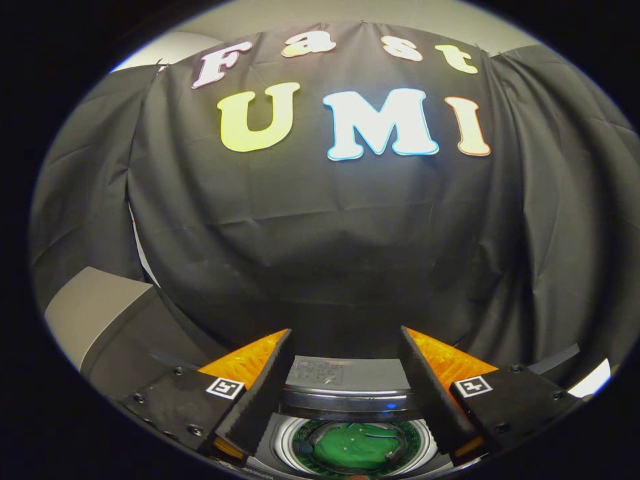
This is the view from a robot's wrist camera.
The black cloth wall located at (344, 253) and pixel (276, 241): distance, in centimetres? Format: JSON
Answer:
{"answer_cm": 23.6}
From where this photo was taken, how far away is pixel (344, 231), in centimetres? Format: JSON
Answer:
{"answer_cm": 69.1}
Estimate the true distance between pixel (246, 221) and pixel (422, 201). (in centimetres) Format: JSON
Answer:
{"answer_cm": 60.1}
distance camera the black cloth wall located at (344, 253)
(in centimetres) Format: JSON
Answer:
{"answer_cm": 71.2}
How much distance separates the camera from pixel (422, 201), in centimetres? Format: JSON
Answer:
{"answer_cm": 63.8}
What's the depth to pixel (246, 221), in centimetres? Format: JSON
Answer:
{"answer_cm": 71.9}
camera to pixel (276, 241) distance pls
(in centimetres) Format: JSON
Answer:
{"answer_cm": 72.8}
